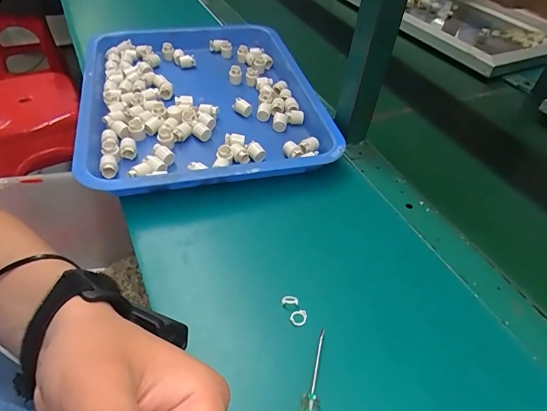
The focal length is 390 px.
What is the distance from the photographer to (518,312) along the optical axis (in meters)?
0.395

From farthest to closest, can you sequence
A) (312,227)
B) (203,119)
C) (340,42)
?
1. (340,42)
2. (203,119)
3. (312,227)

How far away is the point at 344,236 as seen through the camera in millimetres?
489

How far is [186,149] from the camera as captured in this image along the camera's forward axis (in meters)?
0.549

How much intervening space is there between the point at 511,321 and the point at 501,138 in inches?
17.56

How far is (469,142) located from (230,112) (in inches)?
17.82

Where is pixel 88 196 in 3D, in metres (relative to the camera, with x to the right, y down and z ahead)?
(-0.483, -0.023, 1.025)

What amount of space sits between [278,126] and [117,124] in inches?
9.07

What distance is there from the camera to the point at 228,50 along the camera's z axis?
29.74 inches

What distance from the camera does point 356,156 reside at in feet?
1.873

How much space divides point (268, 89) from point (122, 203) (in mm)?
313

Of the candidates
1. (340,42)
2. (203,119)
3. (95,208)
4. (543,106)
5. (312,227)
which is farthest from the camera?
(95,208)

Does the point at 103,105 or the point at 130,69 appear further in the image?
the point at 130,69

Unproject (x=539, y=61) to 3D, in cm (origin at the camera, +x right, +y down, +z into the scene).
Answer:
(53.7, -29.1, 79.2)

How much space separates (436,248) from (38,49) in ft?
8.039

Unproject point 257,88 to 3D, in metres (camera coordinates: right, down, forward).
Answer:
(-0.028, -0.201, 0.671)

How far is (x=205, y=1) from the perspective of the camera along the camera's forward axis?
3.310 ft

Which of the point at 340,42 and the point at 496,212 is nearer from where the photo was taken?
the point at 496,212

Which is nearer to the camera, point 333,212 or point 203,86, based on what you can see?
point 333,212

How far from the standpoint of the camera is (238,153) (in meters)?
0.527

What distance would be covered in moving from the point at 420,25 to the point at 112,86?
0.680m

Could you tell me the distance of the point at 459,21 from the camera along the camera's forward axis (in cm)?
103.6

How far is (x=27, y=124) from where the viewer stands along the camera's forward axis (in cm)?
108.4
